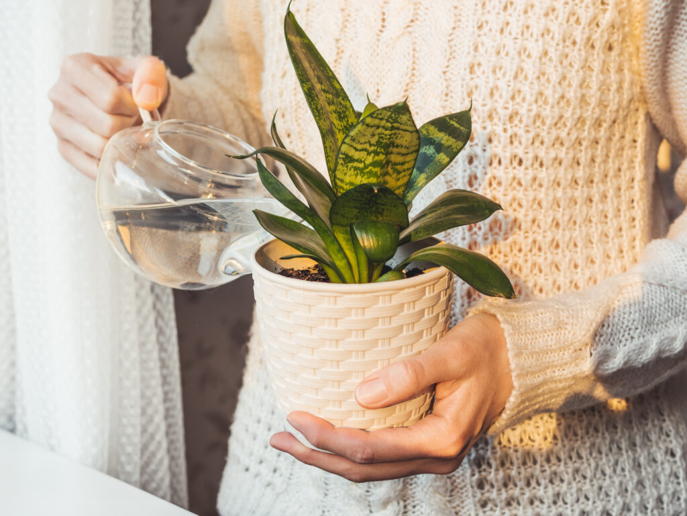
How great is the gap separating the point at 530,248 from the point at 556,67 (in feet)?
0.56

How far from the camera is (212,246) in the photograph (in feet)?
1.40

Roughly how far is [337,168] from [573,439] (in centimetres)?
42

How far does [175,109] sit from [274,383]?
1.33 ft

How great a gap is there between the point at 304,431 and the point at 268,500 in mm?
353

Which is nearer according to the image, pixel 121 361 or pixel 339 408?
pixel 339 408

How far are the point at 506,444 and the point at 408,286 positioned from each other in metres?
0.31

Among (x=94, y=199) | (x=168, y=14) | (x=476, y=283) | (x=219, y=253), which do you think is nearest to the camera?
(x=476, y=283)

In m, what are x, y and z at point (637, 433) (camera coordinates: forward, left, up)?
(0.57, -0.32, -0.19)

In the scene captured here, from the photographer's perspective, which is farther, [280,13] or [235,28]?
[235,28]

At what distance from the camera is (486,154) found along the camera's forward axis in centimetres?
50

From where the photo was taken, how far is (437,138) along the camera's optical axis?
1.03 feet

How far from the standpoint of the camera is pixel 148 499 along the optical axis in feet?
1.60

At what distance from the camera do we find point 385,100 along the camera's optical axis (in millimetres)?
533

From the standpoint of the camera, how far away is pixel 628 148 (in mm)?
545

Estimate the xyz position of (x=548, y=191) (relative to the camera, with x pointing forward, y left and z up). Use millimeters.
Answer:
(515, -198, 64)

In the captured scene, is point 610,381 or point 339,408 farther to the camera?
point 610,381

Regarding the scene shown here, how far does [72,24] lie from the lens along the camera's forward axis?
0.59 m

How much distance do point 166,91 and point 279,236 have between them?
1.20 feet

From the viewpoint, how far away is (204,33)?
747 millimetres

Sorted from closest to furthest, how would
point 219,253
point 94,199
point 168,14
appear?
point 219,253 < point 94,199 < point 168,14

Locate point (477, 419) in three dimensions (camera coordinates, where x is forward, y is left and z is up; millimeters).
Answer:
(358, -90, -108)

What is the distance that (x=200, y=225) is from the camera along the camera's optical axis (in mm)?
425
